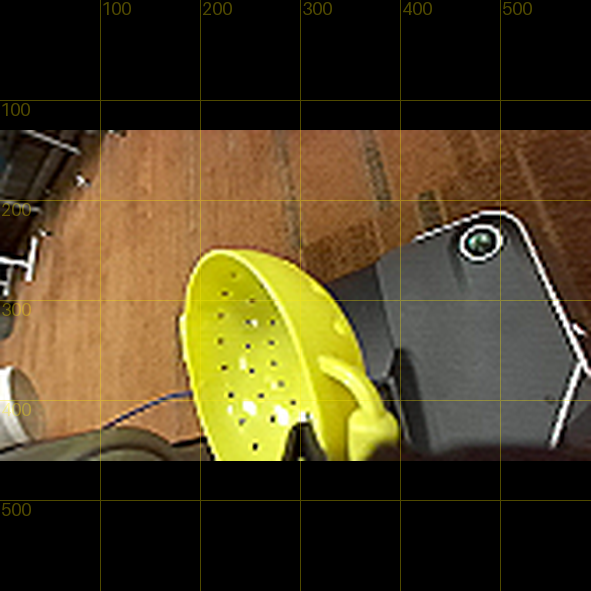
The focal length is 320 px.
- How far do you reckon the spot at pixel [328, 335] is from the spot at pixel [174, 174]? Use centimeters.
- ~184.7 centimeters
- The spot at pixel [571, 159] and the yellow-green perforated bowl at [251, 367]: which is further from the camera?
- The spot at pixel [571, 159]
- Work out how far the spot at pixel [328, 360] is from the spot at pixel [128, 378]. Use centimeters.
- ~189.3 centimeters
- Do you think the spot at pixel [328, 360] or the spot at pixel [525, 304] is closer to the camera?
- The spot at pixel [328, 360]
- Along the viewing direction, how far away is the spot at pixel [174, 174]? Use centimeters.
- ~174.3 centimeters
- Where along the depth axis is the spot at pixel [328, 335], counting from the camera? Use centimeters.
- ~17.0 centimeters
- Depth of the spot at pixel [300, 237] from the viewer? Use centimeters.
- ~107.6 centimeters
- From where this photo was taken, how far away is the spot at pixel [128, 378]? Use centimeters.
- ~171.7 centimeters
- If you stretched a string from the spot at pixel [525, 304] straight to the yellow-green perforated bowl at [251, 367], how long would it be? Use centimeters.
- ~44.4 centimeters
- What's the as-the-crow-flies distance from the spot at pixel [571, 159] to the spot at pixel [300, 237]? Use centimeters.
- ~69.8 centimeters
